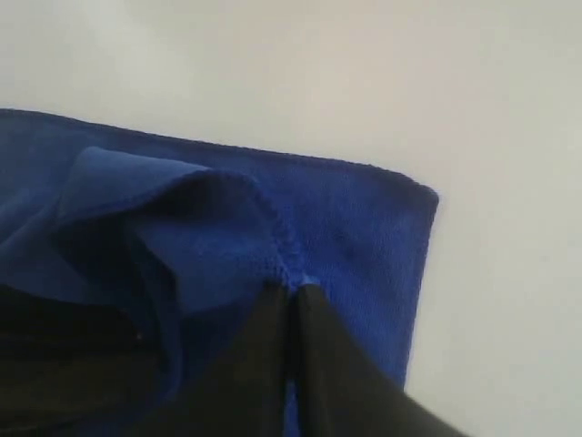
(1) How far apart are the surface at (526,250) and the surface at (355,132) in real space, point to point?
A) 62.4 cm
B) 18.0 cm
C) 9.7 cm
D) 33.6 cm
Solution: C
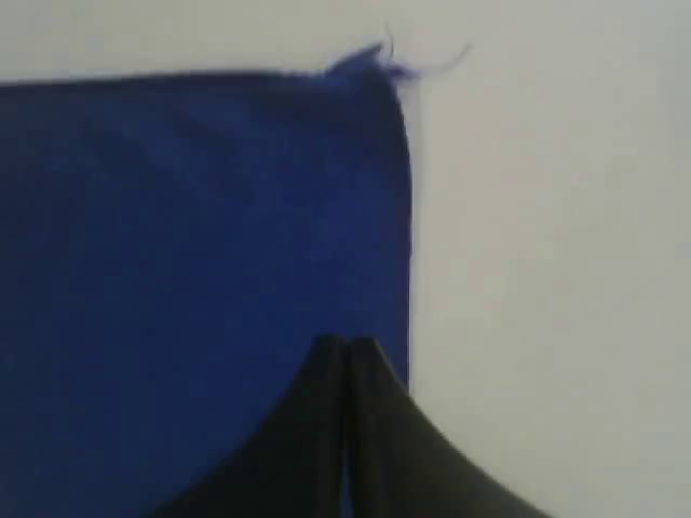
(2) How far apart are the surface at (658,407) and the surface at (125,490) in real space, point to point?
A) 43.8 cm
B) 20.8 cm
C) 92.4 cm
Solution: B
